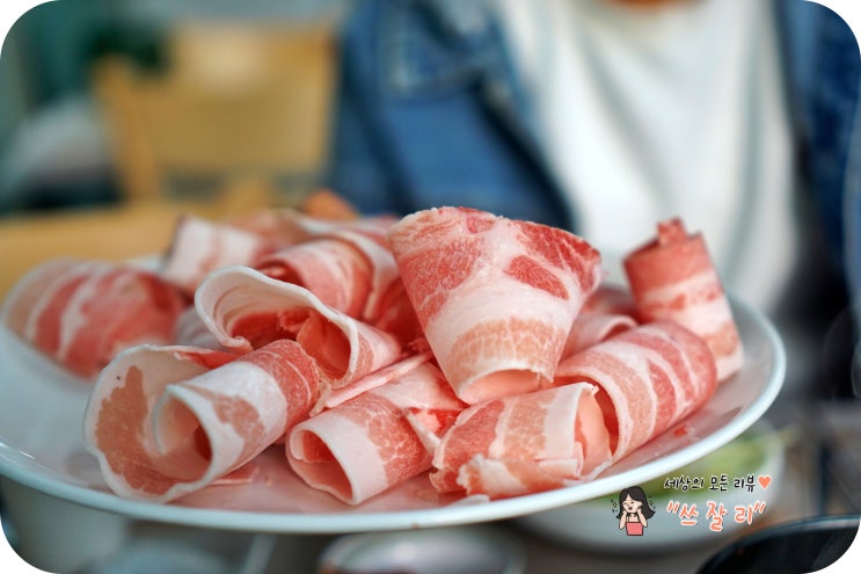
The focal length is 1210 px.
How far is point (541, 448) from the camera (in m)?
0.785
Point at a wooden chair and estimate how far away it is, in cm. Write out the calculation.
Location: (221, 109)
Opposite edges: (110, 135), (333, 86)
Apparent size = √((333 - 110)² + (135 - 86)²) = 228 px
Actual size ≈ 40.0 cm
Depth = focal length · actual size / apparent size = 1210 · 40.0 / 228 = 212.3 cm
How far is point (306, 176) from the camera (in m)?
2.134
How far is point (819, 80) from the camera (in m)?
1.261
